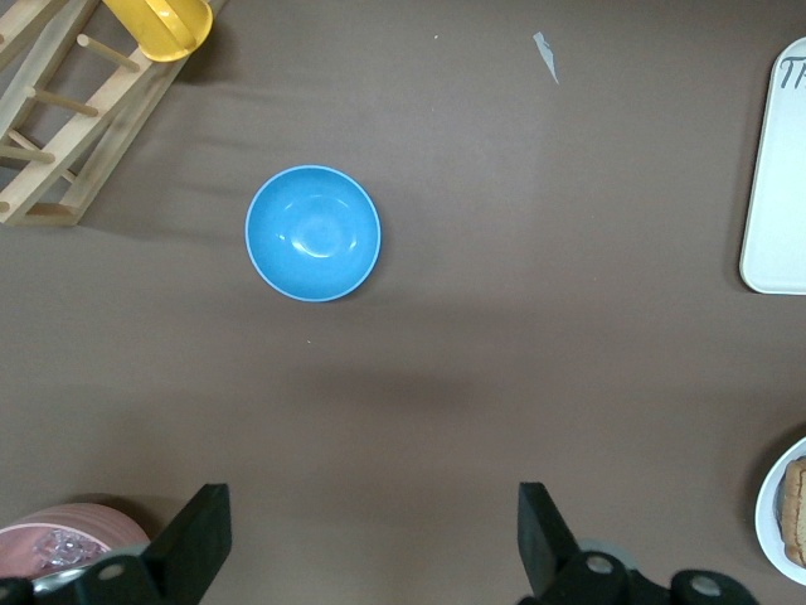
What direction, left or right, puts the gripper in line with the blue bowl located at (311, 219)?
left
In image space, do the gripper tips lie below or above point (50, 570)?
above
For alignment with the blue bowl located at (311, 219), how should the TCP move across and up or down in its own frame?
left: 9.1 centimeters, up: 12.4 centimeters
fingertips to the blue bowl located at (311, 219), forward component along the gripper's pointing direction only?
36.5 centimeters
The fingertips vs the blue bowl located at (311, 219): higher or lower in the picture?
lower
